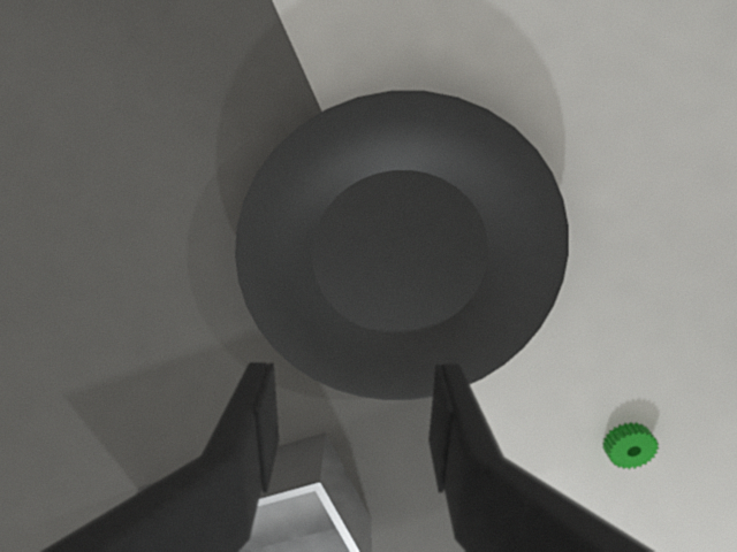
the gear near (630, 445) range from camera (inches) = 10.2
front-most of the tray near (306, 511), the plate near (401, 244) = plate
the spot at pixel (152, 73) vs the spot at pixel (283, 422) closest = spot at pixel (152, 73)
